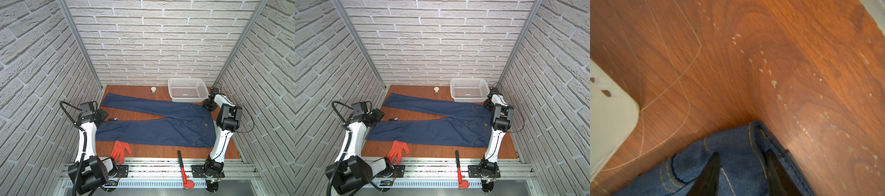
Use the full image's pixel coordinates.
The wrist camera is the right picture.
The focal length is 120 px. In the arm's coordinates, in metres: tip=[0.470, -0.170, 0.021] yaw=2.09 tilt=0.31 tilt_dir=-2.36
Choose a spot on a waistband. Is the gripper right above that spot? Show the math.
Waistband: pixel (740, 139)
Where the gripper would land: (742, 158)
Gap right in the picture ≈ -0.001 m
Gap up in the picture ≈ 0.017 m
Picture right, in the arm's axes = (cos(yaw), sin(yaw)) = (cos(2.09), sin(2.09)) = (-0.496, 0.868)
Picture up, in the arm's axes = (-sin(yaw), cos(yaw)) = (-0.868, -0.496)
Move = gap right * picture right + gap up * picture up = -0.001 * (-0.496, 0.868) + 0.017 * (-0.868, -0.496) = (-0.014, -0.009) m
Goal = tip + move = (0.470, -0.170) + (-0.014, -0.009) = (0.456, -0.179) m
Distance to move = sqrt((-0.014)^2 + (-0.009)^2) = 0.017 m
Lined up (within 0.02 m)? 0.017 < 0.02, so yes
